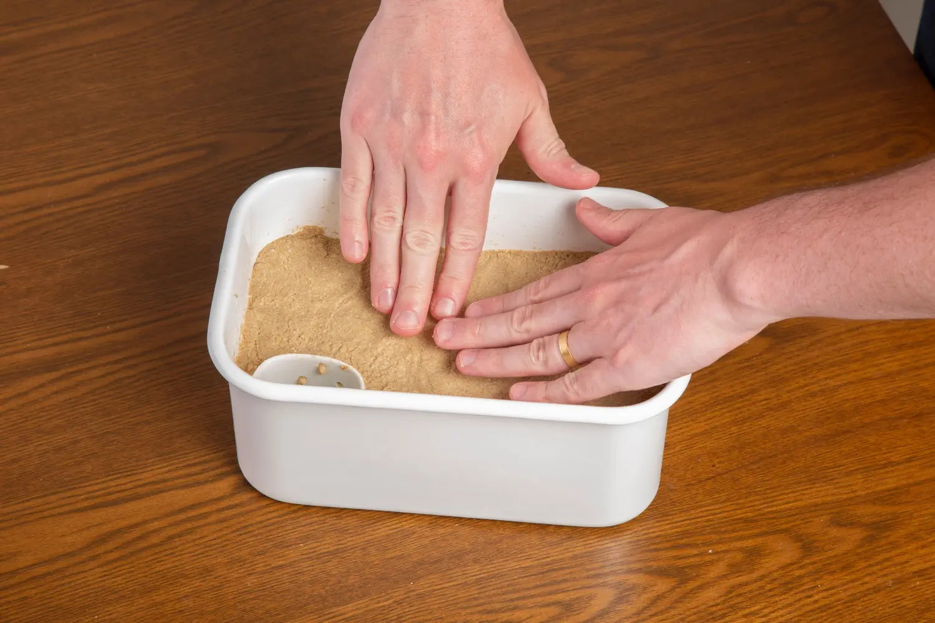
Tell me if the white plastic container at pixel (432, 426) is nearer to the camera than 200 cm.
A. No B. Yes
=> B
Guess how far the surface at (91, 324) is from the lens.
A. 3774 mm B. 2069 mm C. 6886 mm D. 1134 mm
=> D
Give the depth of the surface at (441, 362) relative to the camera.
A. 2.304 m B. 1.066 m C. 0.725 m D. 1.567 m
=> B
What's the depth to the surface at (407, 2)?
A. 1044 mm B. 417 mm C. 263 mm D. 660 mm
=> A
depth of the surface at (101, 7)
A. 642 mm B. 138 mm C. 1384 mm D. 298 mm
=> C
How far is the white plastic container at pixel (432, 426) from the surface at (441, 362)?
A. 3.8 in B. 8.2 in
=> A
